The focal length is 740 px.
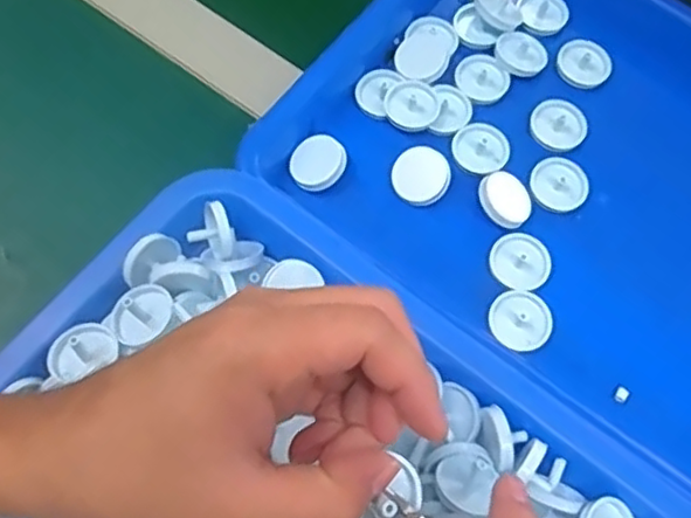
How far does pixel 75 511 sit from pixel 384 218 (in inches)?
8.75

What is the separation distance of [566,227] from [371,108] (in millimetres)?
126

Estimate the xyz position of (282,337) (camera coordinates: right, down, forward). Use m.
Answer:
(-0.019, 0.023, 0.221)

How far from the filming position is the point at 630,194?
16.14 inches

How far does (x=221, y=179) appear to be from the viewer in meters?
0.37

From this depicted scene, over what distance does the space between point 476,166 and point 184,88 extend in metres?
0.18

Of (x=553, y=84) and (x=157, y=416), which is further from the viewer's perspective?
(x=553, y=84)

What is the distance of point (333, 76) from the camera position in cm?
41.0

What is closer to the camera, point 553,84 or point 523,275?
point 523,275

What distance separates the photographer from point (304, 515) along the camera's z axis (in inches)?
8.86

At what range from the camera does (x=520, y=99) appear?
0.42m

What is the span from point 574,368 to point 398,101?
17.2 centimetres

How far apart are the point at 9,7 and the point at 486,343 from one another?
0.35 m

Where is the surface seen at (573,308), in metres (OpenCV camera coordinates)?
(0.117, 0.025, 0.380)

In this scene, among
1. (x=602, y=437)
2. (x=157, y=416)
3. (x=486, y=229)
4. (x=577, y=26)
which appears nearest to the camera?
(x=157, y=416)

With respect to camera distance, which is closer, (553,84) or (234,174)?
(234,174)

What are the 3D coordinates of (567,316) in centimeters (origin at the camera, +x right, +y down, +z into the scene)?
(11.3, 2.9, 37.8)

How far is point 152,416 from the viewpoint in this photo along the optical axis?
8.59 inches

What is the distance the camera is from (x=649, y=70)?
0.44m

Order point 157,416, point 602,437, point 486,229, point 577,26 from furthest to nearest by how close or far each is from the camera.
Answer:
point 577,26 → point 486,229 → point 602,437 → point 157,416

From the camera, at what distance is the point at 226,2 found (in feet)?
5.92

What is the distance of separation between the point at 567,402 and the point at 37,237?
0.935 ft

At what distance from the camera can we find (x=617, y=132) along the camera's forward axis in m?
0.42
